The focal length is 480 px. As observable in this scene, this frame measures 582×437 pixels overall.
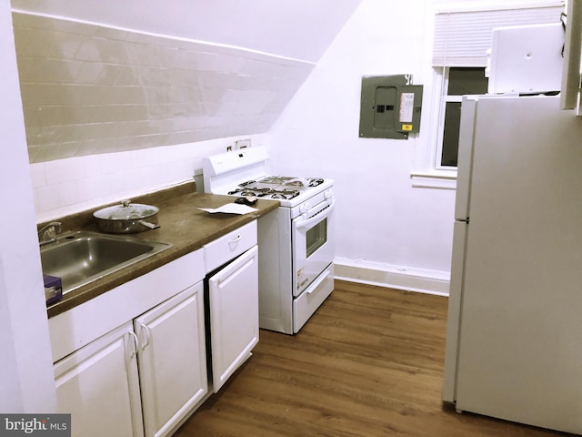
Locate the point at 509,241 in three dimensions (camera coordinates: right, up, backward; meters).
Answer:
(1.00, -0.11, -2.21)

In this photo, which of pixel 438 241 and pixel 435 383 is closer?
pixel 435 383

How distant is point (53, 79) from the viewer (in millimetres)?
1823

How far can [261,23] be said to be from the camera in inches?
104

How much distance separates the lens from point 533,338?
2.24 meters

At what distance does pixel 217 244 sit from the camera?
2.32 meters

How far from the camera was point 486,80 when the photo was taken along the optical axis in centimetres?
347

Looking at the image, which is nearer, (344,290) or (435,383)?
(435,383)

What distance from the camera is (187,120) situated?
9.46 ft

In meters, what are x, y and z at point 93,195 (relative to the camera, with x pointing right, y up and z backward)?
(-0.99, 0.12, -2.42)

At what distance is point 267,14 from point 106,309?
5.84 feet

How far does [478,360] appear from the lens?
2355 millimetres

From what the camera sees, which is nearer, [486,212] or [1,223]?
[1,223]

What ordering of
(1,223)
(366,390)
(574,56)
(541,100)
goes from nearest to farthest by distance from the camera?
(1,223) < (574,56) < (541,100) < (366,390)

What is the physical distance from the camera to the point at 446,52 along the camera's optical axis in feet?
11.2

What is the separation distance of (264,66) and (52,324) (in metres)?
2.17

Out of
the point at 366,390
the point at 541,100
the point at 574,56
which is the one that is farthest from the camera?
the point at 366,390

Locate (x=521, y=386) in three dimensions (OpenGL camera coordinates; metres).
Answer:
(1.09, -0.80, -2.30)

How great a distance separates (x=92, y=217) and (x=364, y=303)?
6.85ft

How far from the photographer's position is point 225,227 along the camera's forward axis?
2.36m

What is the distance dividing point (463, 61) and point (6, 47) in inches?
119

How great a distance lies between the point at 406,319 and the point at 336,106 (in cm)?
172

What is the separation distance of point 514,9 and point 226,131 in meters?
2.08
